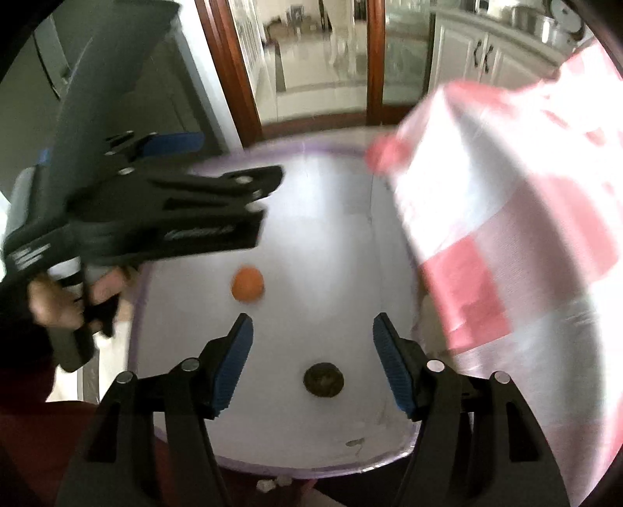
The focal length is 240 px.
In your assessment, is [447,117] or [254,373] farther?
[254,373]

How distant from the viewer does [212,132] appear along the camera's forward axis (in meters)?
1.107

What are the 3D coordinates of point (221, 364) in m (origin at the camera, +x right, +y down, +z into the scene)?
(-0.032, 0.037, 0.074)

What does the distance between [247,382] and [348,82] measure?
2139 millimetres

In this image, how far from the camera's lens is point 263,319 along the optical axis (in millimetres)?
286

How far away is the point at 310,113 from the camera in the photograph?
4.446ft

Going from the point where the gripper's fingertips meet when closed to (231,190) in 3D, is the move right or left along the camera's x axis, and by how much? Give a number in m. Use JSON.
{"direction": "left", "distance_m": 0.041}

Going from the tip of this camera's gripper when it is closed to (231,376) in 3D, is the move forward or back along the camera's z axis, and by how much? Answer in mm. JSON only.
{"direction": "back", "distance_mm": 51}

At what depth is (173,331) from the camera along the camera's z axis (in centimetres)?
28.5

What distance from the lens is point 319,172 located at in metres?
0.298

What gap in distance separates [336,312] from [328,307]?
0.037ft

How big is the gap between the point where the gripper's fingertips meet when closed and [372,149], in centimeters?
12.8

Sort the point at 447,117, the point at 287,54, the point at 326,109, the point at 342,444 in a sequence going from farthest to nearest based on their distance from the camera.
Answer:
1. the point at 287,54
2. the point at 326,109
3. the point at 342,444
4. the point at 447,117

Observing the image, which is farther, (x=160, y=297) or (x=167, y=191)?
(x=160, y=297)

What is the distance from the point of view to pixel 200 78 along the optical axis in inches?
31.99

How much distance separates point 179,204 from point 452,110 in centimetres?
16.9

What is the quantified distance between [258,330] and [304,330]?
2.24 inches

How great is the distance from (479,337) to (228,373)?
0.126 metres

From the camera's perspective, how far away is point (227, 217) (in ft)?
0.322

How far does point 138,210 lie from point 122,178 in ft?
0.064

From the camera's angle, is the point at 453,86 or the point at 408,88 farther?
the point at 408,88

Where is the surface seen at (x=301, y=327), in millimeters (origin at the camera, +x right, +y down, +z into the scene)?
(-15, 83, 277)

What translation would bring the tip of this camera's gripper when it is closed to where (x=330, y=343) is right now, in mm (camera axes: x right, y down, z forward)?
(18, 62, 136)

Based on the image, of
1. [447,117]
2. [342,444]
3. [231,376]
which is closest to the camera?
[231,376]

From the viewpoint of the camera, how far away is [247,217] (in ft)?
0.343

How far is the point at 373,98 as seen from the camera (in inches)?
44.78

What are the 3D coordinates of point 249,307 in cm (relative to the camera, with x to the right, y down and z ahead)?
(-8.3, 6.3, 29.6)
